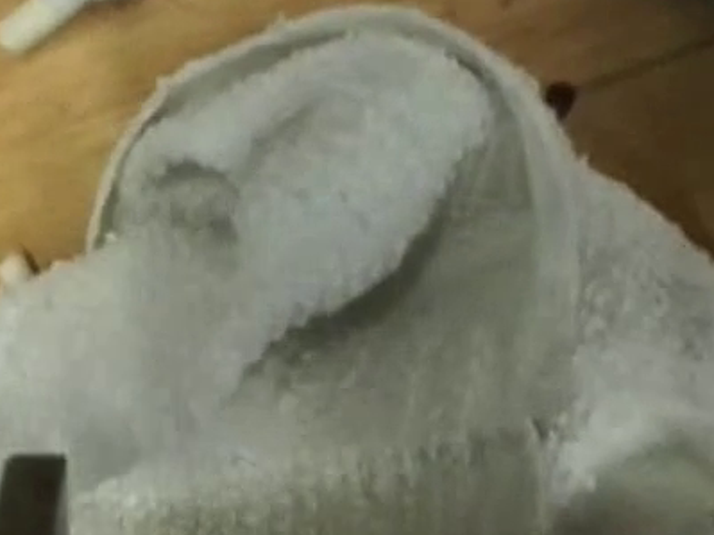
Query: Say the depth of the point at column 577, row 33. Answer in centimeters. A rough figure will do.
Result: 21
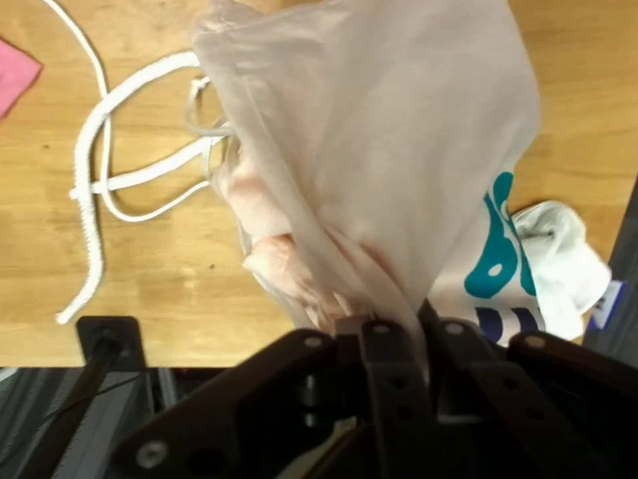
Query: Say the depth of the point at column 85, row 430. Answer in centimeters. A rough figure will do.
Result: 124
